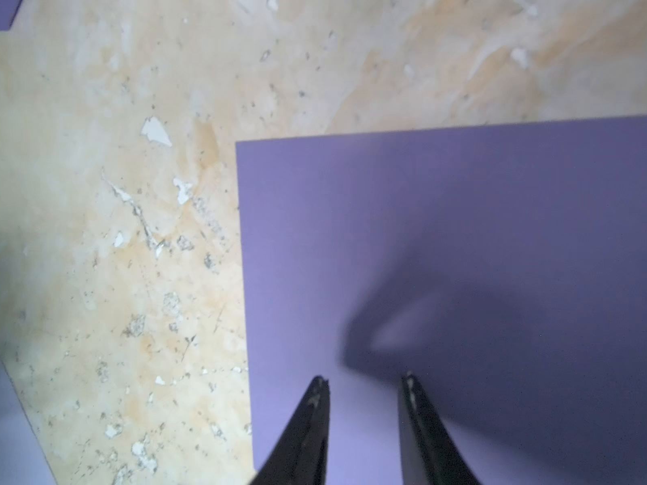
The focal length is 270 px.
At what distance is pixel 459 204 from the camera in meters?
0.08

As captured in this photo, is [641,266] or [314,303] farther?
[314,303]

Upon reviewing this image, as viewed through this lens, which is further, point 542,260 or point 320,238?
point 320,238

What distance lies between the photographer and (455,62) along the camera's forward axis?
7.4cm

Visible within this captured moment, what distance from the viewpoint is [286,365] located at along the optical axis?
0.12m

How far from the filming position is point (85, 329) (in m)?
0.20

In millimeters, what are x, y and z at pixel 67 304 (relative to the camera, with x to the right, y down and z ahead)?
(-169, 39, 205)

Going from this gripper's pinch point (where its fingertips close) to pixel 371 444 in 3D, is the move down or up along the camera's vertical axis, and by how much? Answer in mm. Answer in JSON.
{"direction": "down", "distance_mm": 25}

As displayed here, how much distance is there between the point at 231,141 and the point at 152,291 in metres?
0.09

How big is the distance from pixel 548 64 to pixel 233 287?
134 mm

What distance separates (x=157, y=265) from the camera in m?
0.15

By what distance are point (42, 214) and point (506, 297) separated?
0.885ft

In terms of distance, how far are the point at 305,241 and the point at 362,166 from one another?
0.04m

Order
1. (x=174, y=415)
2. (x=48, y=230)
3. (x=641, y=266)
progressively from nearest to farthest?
(x=641, y=266) → (x=174, y=415) → (x=48, y=230)

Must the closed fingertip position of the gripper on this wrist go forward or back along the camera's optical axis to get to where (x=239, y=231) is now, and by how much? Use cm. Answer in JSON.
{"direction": "forward", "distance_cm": 2.7}

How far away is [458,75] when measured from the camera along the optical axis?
0.07 meters

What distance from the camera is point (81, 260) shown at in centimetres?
18.7

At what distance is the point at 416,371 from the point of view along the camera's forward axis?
9.2cm

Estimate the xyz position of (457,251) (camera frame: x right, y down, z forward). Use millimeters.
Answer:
(42, 3, 81)

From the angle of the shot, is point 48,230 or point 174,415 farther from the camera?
point 48,230

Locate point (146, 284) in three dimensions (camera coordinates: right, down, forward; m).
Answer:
(-0.094, 0.021, 0.160)

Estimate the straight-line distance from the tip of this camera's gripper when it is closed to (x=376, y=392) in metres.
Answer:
0.01

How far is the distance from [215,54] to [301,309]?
102mm

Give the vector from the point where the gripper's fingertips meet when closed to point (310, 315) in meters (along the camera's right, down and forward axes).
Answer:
(-0.017, -0.021, 0.015)

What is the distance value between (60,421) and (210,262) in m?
0.22

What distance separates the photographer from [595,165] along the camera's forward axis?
0.202 feet

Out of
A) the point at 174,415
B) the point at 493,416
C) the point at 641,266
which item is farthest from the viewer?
the point at 174,415
